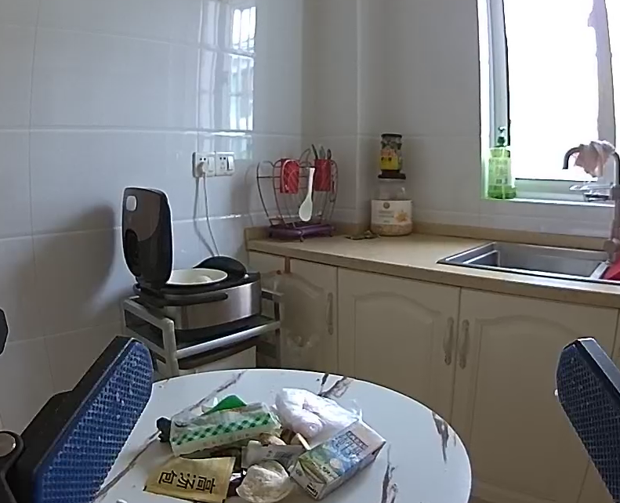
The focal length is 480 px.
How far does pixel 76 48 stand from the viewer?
1081 millimetres

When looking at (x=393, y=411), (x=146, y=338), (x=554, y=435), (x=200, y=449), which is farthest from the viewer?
(x=146, y=338)

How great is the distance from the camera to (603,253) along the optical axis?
48.15 inches

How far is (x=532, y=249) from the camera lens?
135.4 centimetres

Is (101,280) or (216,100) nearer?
(101,280)

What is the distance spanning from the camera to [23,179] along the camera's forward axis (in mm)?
1039

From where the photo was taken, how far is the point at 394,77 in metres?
1.677

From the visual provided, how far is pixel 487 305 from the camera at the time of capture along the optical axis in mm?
1049

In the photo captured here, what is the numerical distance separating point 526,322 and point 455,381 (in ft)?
0.815

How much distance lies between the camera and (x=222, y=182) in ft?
4.924

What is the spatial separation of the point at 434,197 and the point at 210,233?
2.539 ft

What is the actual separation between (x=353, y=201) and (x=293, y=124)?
0.355 metres

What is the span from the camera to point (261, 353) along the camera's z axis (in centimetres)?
134.8

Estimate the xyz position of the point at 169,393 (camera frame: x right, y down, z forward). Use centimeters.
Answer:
(-21.2, 21.6, 68.4)

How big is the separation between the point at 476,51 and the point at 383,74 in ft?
1.216

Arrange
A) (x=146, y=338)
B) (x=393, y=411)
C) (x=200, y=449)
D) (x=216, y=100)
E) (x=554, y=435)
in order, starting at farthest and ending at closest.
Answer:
(x=216, y=100) → (x=146, y=338) → (x=554, y=435) → (x=393, y=411) → (x=200, y=449)

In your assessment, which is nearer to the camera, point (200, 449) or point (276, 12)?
point (200, 449)

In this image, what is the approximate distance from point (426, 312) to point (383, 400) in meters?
0.529

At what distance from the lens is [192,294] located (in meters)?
1.159

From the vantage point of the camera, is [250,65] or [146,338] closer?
[146,338]

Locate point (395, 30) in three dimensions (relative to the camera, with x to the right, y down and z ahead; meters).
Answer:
(0.313, -0.825, 1.652)

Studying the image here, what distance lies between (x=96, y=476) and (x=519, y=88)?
168.8 centimetres

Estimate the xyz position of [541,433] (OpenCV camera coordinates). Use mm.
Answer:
(532, 444, 987)
